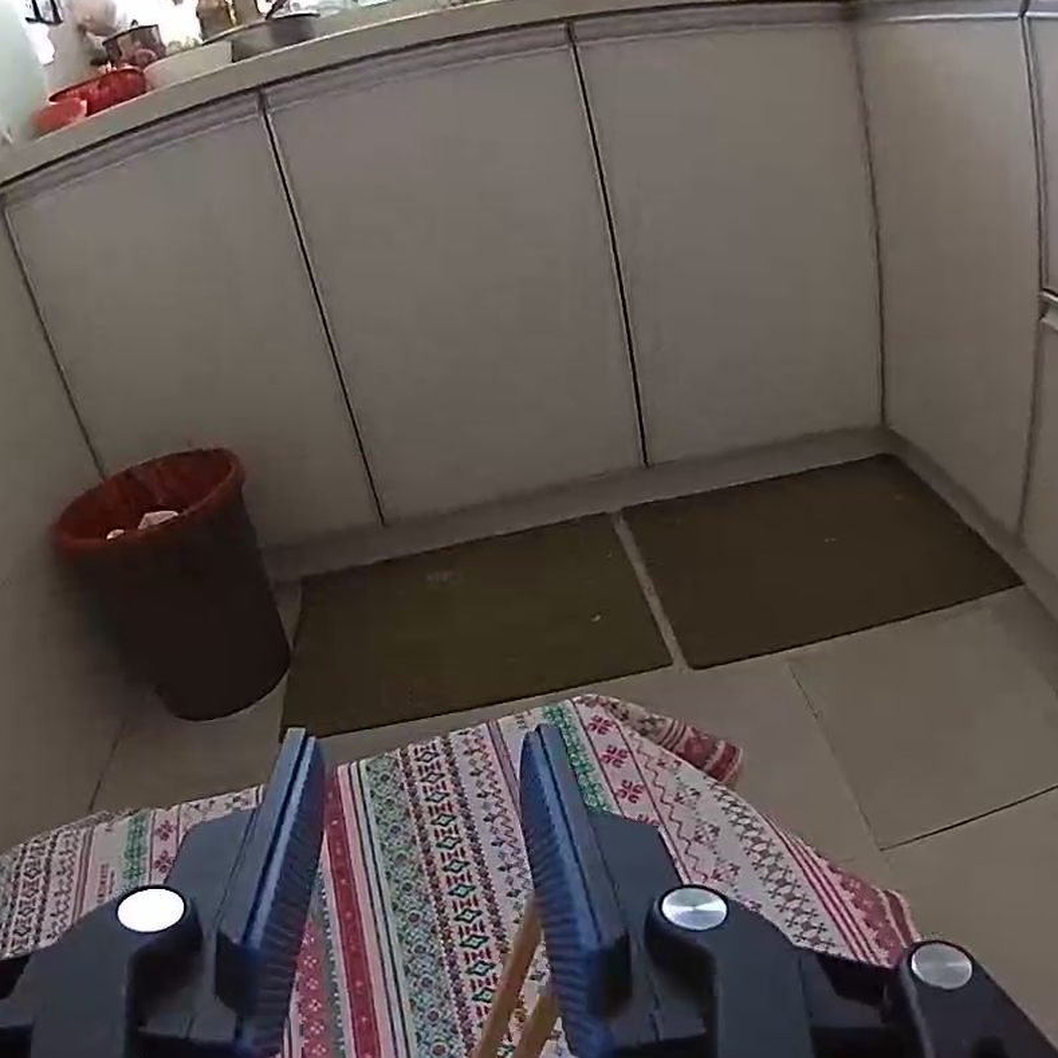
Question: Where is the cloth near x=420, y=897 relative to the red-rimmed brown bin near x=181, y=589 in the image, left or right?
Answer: Right

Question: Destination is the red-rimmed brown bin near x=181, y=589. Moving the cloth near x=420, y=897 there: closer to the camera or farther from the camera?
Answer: Farther

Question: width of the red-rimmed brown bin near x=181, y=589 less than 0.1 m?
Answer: Nope

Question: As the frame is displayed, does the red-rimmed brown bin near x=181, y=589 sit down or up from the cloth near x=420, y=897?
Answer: Up

